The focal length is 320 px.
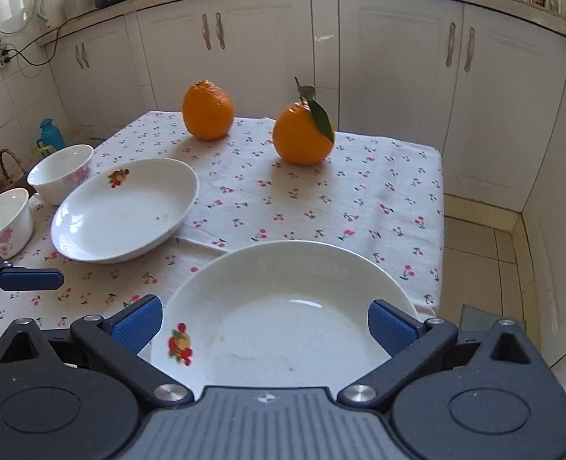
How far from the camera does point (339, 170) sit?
404 millimetres

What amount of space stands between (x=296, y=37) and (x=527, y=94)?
76.7 centimetres

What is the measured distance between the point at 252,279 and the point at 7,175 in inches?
72.52

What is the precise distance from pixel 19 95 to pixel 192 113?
1659mm

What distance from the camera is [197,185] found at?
330 millimetres

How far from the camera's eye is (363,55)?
87.0cm

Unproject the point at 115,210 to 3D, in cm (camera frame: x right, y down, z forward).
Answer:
(-20.8, -2.5, 36.3)

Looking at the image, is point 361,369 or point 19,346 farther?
point 361,369

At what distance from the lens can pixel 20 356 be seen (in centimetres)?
5.9

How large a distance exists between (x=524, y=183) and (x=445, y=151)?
32.8 centimetres

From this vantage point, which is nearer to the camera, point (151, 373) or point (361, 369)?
point (151, 373)

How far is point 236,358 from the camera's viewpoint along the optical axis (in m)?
0.216

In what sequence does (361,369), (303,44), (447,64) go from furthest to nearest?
(303,44) → (447,64) → (361,369)

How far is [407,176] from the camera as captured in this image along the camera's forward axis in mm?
391

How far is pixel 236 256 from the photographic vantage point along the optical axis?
24.8 centimetres

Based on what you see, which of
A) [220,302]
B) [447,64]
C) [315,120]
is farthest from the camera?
[447,64]

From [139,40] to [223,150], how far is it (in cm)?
107.0

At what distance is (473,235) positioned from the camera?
1.034 metres

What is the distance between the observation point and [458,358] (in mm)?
77

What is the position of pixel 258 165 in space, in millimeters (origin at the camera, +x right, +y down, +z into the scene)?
(-32, -84, 417)

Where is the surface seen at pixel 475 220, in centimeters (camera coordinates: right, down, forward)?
(73.9, -3.3, 107.4)

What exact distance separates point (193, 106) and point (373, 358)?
0.405m

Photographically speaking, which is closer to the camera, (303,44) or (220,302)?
(220,302)
